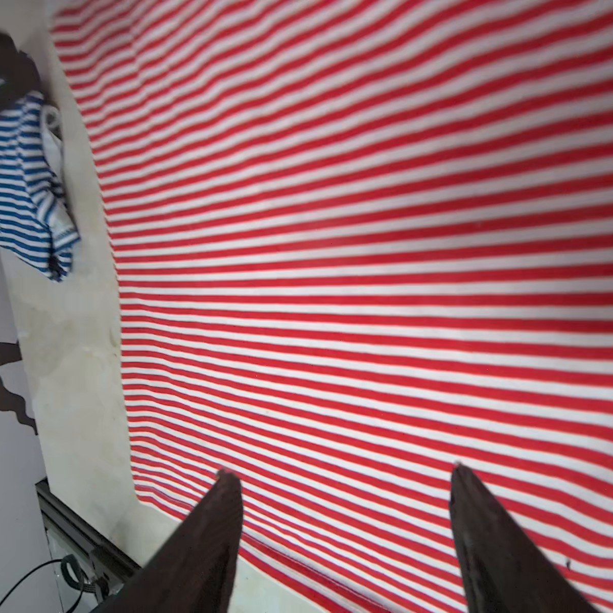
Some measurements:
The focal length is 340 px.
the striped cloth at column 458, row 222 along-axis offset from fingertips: 8cm
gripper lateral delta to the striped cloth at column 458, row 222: 5cm to the right
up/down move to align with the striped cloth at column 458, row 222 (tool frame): 5cm up
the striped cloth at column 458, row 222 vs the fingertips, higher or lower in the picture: higher
